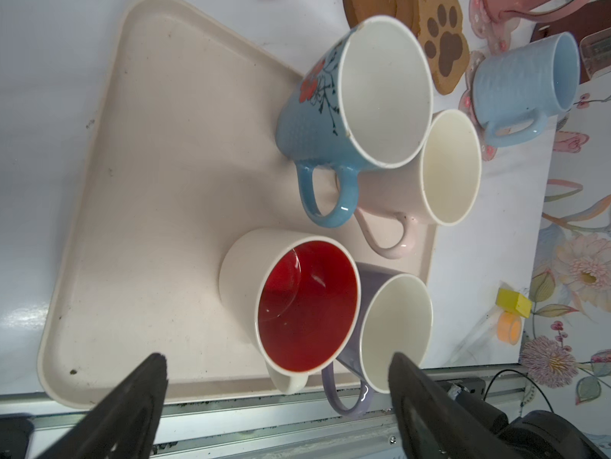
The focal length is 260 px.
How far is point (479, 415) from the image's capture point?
0.39 metres

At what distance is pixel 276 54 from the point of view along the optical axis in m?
0.23

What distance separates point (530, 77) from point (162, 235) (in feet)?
1.52

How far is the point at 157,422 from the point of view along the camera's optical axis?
0.279 ft

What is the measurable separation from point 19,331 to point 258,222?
0.17 m

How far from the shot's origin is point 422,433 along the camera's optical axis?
0.272ft

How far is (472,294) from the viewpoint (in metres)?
0.46

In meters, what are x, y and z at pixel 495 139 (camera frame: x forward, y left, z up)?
(0.392, -0.264, 0.120)

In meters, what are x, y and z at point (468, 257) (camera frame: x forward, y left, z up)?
(0.445, -0.257, -0.042)

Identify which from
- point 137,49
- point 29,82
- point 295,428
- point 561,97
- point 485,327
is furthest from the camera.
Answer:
point 485,327

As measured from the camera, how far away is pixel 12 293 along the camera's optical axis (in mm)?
140

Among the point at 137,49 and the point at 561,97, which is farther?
the point at 561,97

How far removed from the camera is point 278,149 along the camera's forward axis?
234mm

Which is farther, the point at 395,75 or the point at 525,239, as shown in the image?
the point at 525,239

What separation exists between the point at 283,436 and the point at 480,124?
0.48m

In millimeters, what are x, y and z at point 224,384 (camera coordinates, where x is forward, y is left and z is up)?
(222, 72, -127)

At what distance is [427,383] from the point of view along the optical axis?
8.1 centimetres

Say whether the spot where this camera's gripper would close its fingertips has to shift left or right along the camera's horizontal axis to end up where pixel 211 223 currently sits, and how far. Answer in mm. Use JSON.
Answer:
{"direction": "left", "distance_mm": 67}

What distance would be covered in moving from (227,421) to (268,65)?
11.82 inches

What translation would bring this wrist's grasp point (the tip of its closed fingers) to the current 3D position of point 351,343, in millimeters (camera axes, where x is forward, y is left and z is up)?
(100, -44, -29)

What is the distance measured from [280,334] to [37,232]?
0.587 ft

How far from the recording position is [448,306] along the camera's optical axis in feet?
1.39

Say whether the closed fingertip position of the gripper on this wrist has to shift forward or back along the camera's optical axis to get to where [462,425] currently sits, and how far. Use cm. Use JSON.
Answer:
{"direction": "back", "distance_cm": 2.7}

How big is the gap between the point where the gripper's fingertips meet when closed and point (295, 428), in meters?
0.24

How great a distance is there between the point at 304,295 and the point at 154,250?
130 mm

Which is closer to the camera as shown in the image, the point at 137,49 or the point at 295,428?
the point at 137,49

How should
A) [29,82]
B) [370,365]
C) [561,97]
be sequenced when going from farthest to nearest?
[561,97] > [370,365] > [29,82]
